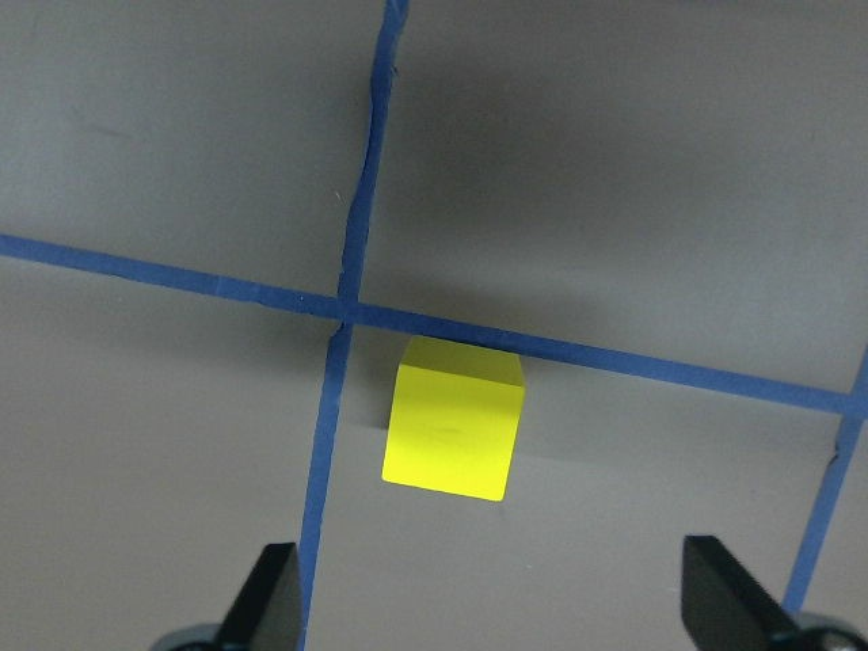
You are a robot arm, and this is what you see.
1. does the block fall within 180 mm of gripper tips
yes
